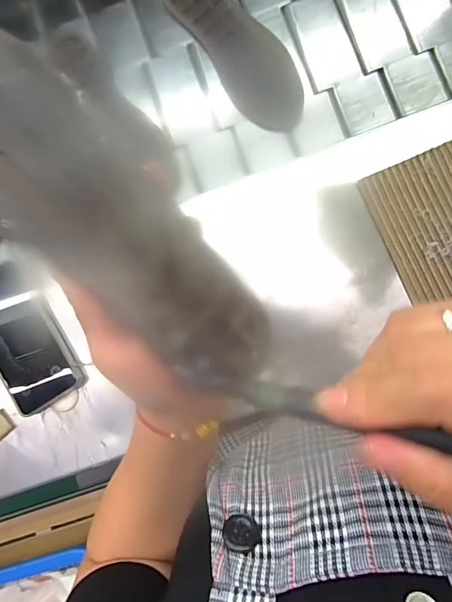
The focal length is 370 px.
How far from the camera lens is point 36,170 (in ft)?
0.530

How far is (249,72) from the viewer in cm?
45.7

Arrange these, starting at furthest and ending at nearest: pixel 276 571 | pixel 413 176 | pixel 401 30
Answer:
pixel 401 30, pixel 413 176, pixel 276 571

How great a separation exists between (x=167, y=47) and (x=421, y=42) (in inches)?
12.49

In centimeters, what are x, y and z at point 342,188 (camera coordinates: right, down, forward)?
(12.6, -12.3, 40.0)

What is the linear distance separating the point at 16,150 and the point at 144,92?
377 millimetres

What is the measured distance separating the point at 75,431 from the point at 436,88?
0.576 m

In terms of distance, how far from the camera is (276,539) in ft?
0.630

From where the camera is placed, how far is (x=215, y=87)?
471mm

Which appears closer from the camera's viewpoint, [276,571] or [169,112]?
[276,571]

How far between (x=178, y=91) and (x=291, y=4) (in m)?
0.180

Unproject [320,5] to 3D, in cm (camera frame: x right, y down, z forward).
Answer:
(11.9, -37.3, 45.6)

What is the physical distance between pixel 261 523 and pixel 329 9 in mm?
557

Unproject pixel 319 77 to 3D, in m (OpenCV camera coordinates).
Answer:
(0.116, -0.278, 0.454)

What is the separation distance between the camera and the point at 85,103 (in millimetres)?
177

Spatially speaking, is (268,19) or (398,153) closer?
(398,153)

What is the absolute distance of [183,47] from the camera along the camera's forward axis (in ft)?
1.565

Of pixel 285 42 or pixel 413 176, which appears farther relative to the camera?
pixel 285 42

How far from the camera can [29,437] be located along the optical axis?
16.86 inches

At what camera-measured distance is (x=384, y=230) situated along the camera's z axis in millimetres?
392

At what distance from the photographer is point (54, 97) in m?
0.171

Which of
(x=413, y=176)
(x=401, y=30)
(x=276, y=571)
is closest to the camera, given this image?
(x=276, y=571)

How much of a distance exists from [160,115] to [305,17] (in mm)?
220
